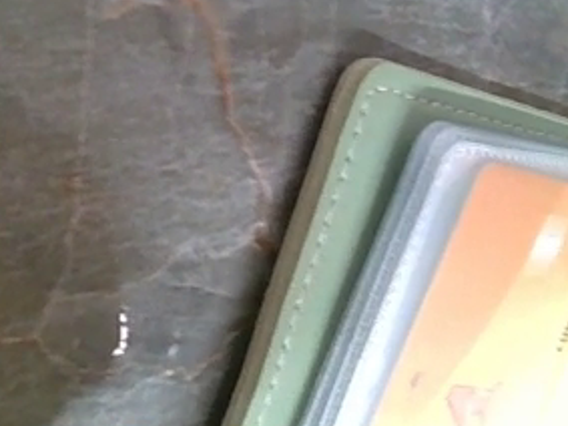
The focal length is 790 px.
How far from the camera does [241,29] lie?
0.089 metres

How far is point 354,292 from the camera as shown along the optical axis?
116 millimetres

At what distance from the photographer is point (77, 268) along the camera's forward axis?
0.089 metres

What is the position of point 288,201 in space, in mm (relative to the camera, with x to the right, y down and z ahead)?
(0, -2, 105)

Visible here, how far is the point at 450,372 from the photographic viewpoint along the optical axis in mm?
134

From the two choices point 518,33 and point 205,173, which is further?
point 518,33

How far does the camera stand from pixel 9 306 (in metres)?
0.085

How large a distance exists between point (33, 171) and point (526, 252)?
0.278 ft

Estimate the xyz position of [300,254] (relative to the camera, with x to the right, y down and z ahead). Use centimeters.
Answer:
(0.2, 0.5, 10.7)

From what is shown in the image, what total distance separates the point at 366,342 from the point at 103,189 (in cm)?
5.0

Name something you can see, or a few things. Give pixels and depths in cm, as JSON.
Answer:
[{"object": "card holder", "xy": [304, 296], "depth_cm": 11.1}, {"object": "tan card", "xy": [500, 316], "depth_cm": 13.6}]

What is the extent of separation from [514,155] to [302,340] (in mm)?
42

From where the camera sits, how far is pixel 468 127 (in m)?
0.115

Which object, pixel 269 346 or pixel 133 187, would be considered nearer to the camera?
pixel 133 187

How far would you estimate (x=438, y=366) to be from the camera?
131 mm

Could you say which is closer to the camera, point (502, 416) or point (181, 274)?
point (181, 274)

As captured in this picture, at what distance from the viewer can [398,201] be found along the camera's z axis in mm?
112
